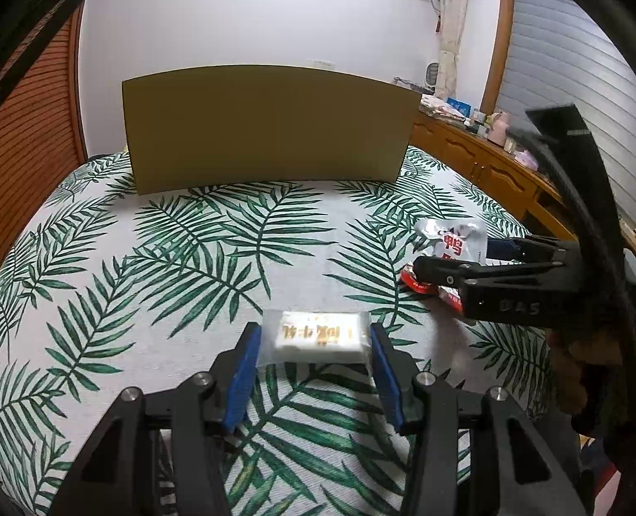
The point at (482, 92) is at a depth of 135.6 cm.
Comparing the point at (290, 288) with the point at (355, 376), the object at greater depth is the point at (290, 288).
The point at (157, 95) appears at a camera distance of 15.5 cm.
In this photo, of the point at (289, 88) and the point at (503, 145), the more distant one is the point at (503, 145).
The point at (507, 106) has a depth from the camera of 125.5 cm.
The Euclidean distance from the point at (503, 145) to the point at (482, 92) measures 54.5 cm.
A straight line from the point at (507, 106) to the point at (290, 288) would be 213.1 cm long.
